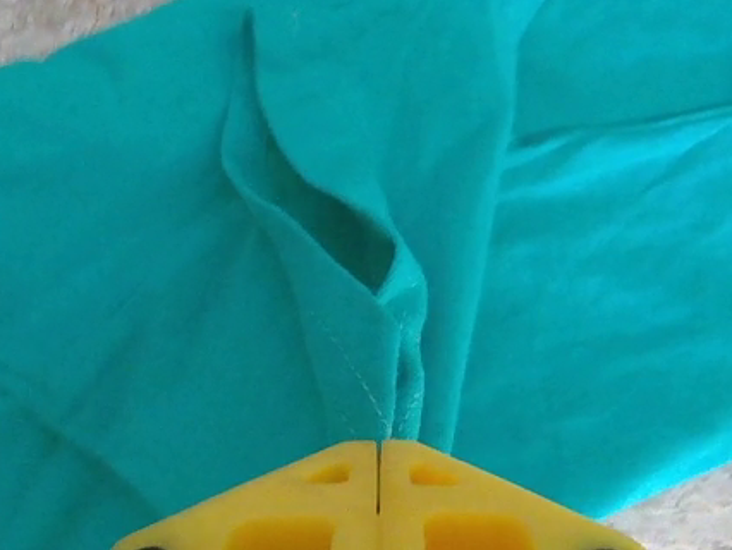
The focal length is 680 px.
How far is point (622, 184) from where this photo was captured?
0.219m

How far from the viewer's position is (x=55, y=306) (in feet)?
0.595

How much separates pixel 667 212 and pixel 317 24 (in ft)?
0.433

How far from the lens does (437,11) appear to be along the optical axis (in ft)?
0.745

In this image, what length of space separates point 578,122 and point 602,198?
0.028 m

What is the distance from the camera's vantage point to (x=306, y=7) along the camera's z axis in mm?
224

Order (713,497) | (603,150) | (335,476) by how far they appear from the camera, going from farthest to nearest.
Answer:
(603,150) → (713,497) → (335,476)

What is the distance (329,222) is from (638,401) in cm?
10.5

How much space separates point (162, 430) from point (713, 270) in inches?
6.88

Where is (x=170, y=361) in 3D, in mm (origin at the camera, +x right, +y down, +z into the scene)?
(-53, 23, 185)

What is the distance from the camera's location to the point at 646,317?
0.207 metres

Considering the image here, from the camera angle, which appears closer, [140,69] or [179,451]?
[179,451]

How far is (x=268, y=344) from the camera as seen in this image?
190 mm

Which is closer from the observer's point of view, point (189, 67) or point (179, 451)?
point (179, 451)

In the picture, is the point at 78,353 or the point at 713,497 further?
the point at 713,497

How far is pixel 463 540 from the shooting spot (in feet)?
0.241

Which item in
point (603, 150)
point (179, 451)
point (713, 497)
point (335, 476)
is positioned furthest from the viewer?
point (603, 150)

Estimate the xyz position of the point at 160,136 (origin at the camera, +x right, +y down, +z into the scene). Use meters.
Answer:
(-0.062, -0.042, 0.201)

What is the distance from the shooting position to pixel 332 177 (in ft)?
0.666

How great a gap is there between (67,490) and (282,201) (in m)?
0.095

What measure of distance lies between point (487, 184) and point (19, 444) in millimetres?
147

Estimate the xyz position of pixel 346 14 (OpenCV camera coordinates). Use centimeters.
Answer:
(-0.7, -8.9, 22.4)

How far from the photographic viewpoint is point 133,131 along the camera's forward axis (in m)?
0.198
